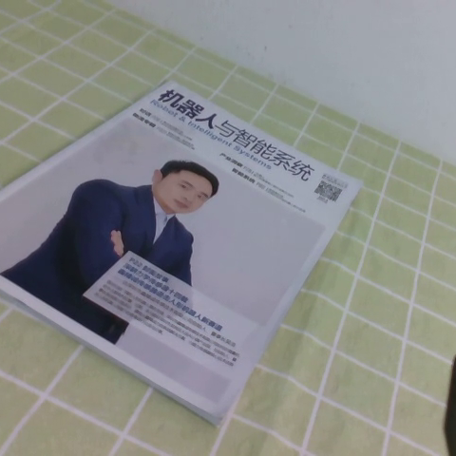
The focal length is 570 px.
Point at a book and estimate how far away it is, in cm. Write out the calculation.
Pixel: (166, 239)
Opposite edges: (46, 160), (291, 305)
Apparent size = √((291 − 46)² + (305 − 160)²) = 285 px
Real size ≈ 21.6 cm
Depth = focal length × real size / apparent size = 570 × 21.6 / 285 = 43.2 cm
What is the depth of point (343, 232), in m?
0.491
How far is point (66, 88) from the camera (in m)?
0.509
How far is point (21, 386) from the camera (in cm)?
31.5
